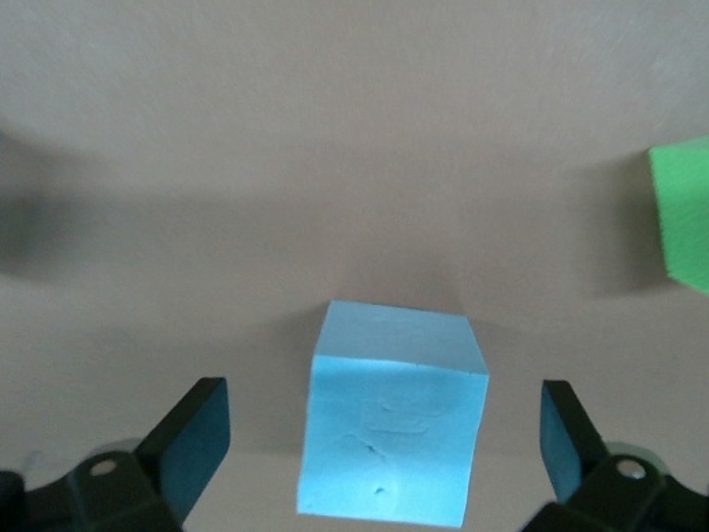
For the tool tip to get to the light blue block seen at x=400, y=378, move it 0.2 inches to the right, 0.3 inches up and 0.3 inches forward.
